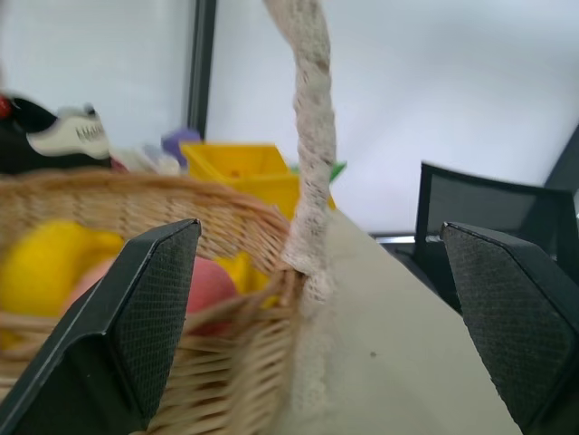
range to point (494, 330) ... 7.7 centimetres
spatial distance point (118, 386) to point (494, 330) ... 7.7 centimetres
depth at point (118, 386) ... 6.2 centimetres
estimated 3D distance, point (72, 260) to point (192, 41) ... 73.3 centimetres
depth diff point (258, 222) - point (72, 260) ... 7.0 centimetres
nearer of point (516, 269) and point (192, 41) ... point (516, 269)
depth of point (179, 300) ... 8.8 centimetres
